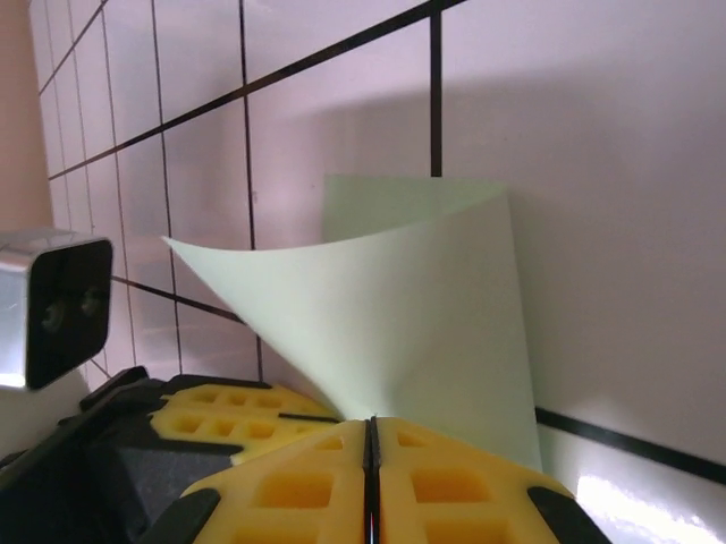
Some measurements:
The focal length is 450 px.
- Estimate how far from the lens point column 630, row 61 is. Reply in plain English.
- Somewhere near 8.3 centimetres.
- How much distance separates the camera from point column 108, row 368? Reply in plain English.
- 42.5 centimetres, roughly.
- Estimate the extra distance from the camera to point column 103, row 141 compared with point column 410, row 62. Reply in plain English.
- Just about 23.2 centimetres.
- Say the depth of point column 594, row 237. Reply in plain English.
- Roughly 9.1 centimetres from the viewpoint.
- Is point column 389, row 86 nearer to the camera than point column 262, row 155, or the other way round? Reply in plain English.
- Closer: point column 389, row 86
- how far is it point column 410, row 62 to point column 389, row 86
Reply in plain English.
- It comes to 0.9 centimetres.
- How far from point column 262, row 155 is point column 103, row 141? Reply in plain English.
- Roughly 24.6 centimetres in a straight line.
